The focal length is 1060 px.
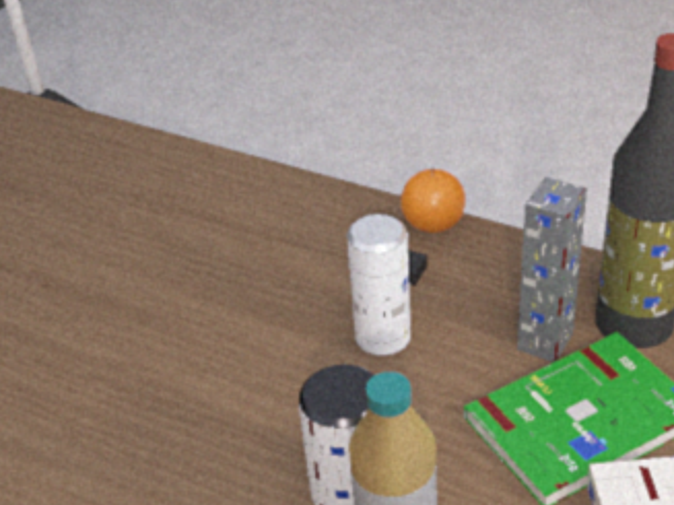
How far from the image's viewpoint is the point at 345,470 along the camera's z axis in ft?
2.675

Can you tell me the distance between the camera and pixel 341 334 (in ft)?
3.387

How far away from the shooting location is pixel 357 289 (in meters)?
0.961

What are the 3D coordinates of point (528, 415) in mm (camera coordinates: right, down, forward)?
(167, 142, 913)

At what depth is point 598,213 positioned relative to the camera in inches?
99.01

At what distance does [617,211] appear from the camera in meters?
0.913

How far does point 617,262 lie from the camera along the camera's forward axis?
94.1 centimetres

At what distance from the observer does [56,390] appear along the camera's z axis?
1002 mm

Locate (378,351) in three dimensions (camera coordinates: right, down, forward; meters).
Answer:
(0.039, 0.094, 0.998)

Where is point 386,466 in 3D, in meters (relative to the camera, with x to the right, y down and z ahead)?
(0.034, 0.147, 0.720)

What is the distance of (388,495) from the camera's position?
28.89 inches

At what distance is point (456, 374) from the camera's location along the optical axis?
0.980 m
